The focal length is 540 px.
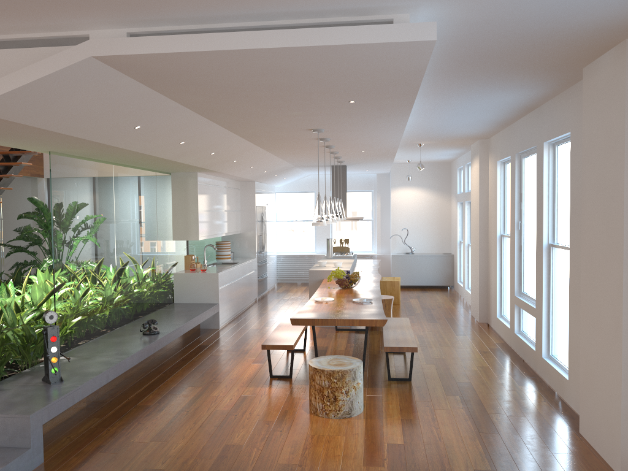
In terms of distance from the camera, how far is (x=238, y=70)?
321 cm

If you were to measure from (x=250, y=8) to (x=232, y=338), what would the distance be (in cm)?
526

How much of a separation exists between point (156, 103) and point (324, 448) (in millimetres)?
2772

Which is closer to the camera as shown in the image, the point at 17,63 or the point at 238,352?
the point at 17,63

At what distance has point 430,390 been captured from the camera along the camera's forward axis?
5.09 m

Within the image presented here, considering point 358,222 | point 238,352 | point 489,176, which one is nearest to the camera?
point 238,352

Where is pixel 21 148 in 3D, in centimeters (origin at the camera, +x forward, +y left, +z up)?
(473, 255, 76)

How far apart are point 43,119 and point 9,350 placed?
2238 millimetres

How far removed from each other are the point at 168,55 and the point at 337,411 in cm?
299

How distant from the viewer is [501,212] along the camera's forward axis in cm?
738

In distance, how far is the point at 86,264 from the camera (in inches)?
220

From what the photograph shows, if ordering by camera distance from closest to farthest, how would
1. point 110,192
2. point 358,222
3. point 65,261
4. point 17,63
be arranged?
1. point 17,63
2. point 65,261
3. point 110,192
4. point 358,222

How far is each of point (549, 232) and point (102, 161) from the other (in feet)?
15.4

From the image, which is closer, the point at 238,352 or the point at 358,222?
the point at 238,352

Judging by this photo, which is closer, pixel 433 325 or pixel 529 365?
pixel 529 365

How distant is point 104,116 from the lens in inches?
153

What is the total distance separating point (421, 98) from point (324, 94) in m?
1.41

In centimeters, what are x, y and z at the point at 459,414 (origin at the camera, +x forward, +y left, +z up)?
(449, -120, -147)

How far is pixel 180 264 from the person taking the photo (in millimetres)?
8244

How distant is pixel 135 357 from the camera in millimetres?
5141

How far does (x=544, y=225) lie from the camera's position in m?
5.36

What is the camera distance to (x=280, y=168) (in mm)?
9713

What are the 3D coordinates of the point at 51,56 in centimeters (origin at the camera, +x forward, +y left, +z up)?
(291, 141, 96)
